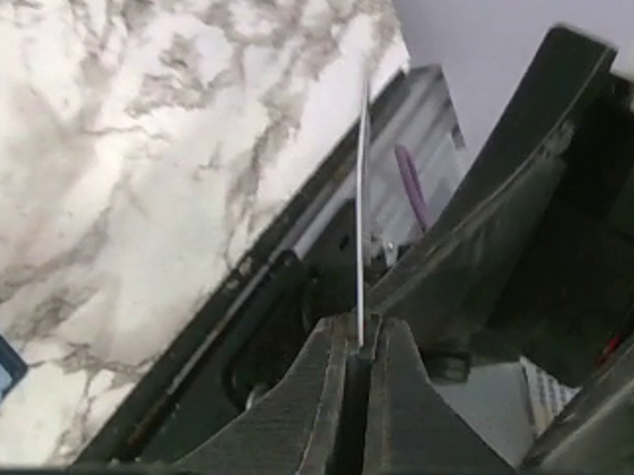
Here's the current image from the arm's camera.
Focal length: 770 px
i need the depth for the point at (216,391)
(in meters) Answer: ~0.460 m
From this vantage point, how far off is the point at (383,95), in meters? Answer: ~0.657 m
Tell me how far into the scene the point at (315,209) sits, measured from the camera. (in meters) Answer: ~0.553 m
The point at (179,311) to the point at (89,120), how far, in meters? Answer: ~0.114 m
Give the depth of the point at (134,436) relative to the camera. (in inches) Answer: ~16.0 in
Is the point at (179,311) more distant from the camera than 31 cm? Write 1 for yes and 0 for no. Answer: 1
